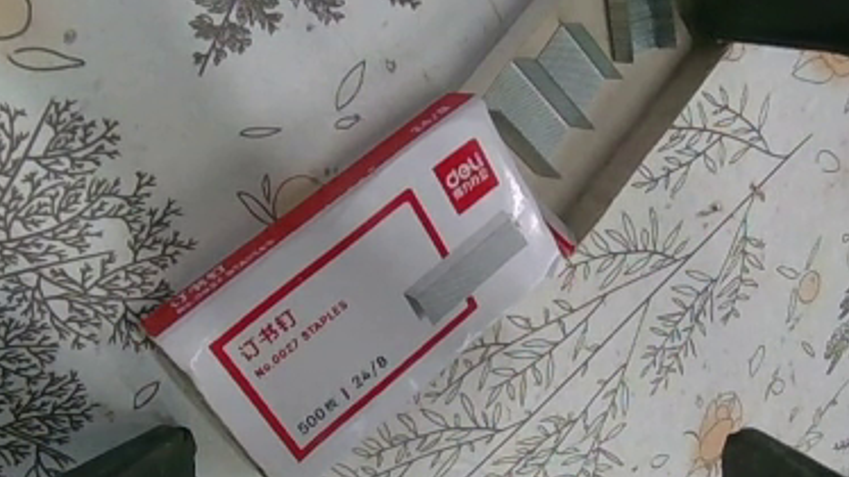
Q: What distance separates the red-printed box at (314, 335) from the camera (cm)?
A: roughly 14.6 cm
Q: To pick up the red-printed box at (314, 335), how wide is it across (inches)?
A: roughly 1.5 in
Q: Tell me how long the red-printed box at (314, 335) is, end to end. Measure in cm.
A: roughly 6.6 cm
